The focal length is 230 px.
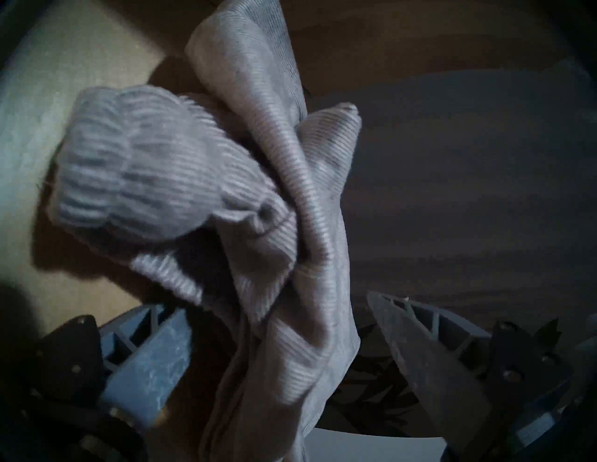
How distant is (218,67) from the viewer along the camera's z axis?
0.239 ft

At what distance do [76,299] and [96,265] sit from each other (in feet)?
0.044

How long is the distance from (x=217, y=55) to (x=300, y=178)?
54 millimetres

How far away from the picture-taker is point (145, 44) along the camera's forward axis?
0.274ft

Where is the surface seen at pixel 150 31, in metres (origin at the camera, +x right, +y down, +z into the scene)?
(-0.069, -0.094, 0.085)

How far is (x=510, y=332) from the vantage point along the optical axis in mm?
45

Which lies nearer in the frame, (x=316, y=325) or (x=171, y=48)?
(x=316, y=325)

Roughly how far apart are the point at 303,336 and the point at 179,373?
0.049m

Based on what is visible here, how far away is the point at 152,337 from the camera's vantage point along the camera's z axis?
64 mm

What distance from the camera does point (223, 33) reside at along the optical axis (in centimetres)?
7.0

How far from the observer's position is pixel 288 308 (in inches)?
3.13

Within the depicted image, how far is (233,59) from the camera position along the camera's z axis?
0.071 meters

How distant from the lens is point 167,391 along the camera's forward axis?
0.225 feet

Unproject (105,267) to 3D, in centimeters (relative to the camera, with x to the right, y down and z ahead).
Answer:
(-6.8, 1.4, 7.3)

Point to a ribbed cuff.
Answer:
(135,168)

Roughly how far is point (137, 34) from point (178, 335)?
129mm

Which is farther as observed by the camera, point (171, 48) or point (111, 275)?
point (171, 48)
